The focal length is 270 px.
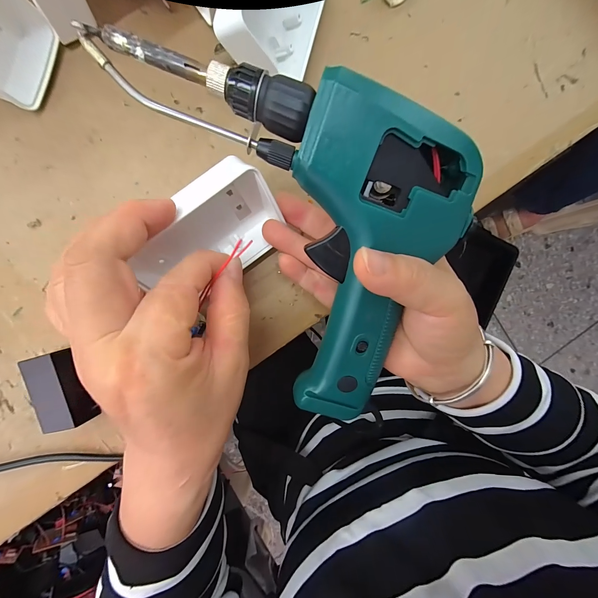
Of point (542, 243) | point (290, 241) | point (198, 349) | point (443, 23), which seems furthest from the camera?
point (542, 243)

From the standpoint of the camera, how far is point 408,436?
28.9 cm

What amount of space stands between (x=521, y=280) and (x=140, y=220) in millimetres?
1334

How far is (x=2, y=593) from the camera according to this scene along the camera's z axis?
0.40 metres

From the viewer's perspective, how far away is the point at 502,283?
0.93 meters

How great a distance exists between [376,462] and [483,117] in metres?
0.31

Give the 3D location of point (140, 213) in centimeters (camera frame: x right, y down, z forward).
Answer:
(-6.8, -3.6, 11.4)

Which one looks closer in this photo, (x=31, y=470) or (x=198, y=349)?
(x=198, y=349)

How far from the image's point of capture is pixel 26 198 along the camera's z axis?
17.7 centimetres

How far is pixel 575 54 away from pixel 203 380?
1.136ft

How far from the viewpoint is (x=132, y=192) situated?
18.2 centimetres

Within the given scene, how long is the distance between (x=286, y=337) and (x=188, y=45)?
21.0cm

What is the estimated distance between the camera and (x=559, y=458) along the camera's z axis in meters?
0.20

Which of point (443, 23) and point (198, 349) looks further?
point (443, 23)

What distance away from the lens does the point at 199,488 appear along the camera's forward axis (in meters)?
0.14

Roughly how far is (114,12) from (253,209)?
15.8cm

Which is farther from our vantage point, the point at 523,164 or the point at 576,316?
the point at 576,316

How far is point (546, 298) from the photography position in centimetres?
106.8

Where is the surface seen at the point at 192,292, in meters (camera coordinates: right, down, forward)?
(-0.047, -0.003, 0.116)

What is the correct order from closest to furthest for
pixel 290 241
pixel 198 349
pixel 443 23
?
pixel 198 349, pixel 290 241, pixel 443 23

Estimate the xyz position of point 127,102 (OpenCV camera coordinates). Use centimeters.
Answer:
(-11.6, -13.3, 18.0)

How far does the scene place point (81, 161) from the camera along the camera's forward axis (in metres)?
0.18

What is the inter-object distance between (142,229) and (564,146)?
0.30 m
